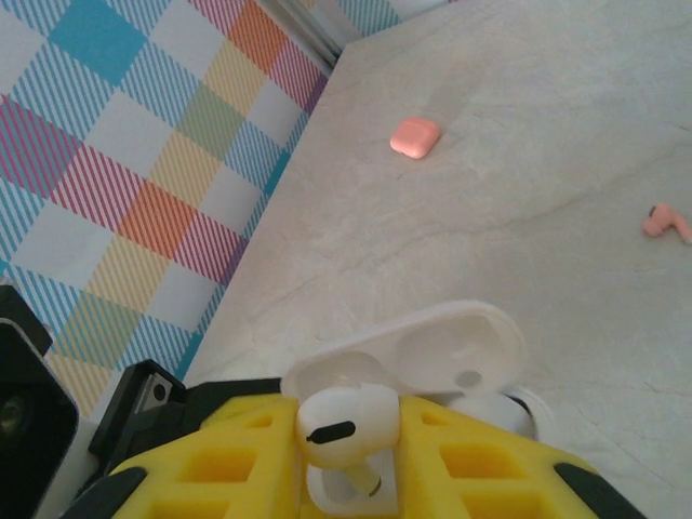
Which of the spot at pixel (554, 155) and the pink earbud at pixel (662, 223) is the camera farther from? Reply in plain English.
Measured from the camera, the farther of the spot at pixel (554, 155) and the pink earbud at pixel (662, 223) is the spot at pixel (554, 155).
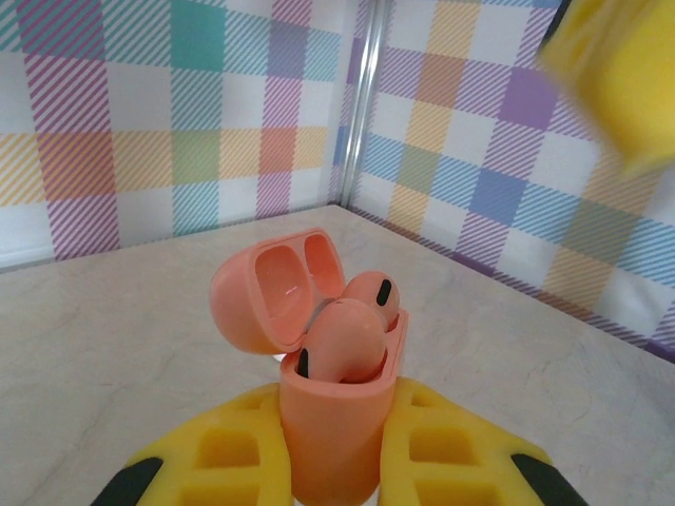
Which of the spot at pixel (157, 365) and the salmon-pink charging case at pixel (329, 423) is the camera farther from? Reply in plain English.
Measured from the camera, the farther of the spot at pixel (157, 365) and the salmon-pink charging case at pixel (329, 423) is the spot at pixel (157, 365).
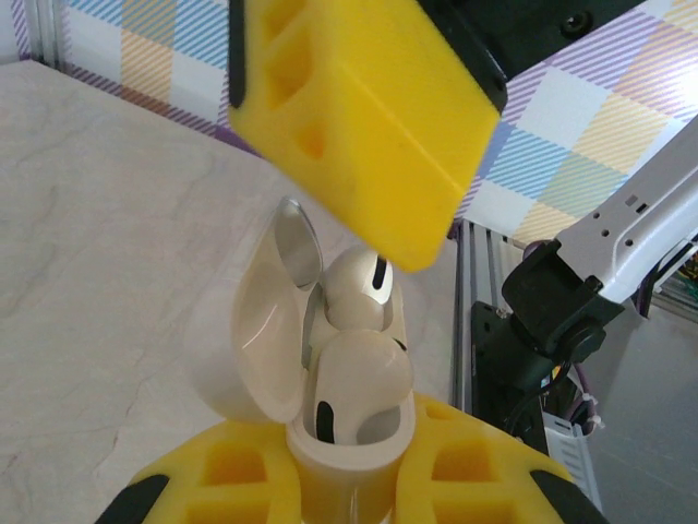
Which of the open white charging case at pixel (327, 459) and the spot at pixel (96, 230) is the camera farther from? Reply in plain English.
Measured from the camera, the farther of the open white charging case at pixel (327, 459) and the spot at pixel (96, 230) is the spot at pixel (96, 230).
